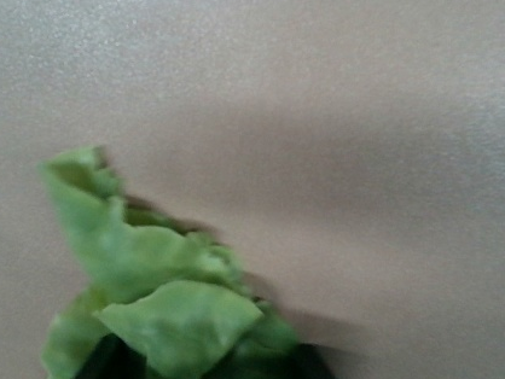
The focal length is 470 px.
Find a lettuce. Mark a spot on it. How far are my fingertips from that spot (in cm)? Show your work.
Where the fingertips would meet: pixel (208, 375), depth ≈ 16.4 cm
Lettuce: pixel (167, 314), depth ≈ 12.8 cm
Ahead = object depth - fingertip depth = 12.8 - 16.4 = -3.6 cm
Right of the fingertips ≈ -0.9 cm
Down from the fingertips ≈ -3.0 cm
Straight-line distance = √(ahead² + right² + down²) = √((-3.6)² + (-0.9)² + (-3.0)²) = 4.8 cm
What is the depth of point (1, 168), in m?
0.14
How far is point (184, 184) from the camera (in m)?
0.14
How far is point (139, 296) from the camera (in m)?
0.14
